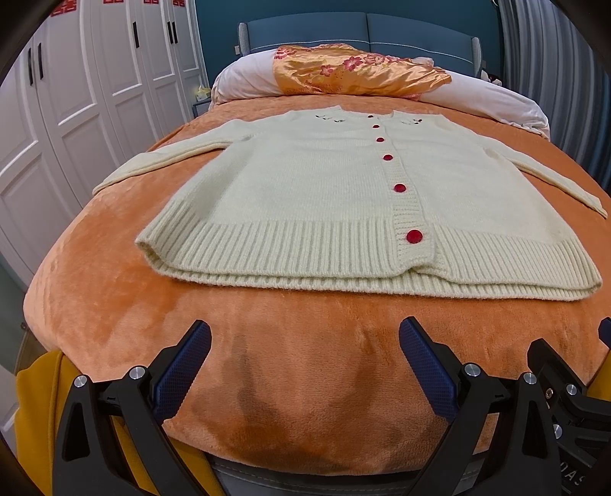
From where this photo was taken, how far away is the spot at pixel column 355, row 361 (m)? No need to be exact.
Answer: 0.12
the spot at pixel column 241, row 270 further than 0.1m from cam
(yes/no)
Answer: Yes
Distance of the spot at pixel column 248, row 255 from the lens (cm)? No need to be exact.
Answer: 17
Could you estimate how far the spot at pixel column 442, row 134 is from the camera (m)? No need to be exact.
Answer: 0.36
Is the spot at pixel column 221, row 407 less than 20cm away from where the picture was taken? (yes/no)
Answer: Yes
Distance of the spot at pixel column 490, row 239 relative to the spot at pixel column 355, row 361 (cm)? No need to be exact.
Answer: 16
